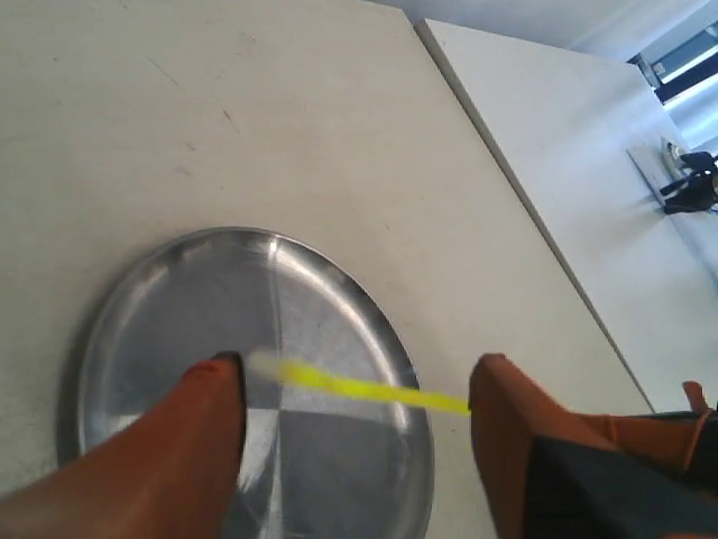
What is the two-direction offset between the gripper axis and the plate near (334, 468)?
18mm left and 213mm down.
After a 99mm push forward along its pointing axis, is the end effector still shy of the plate near (334, 468)?
Yes.
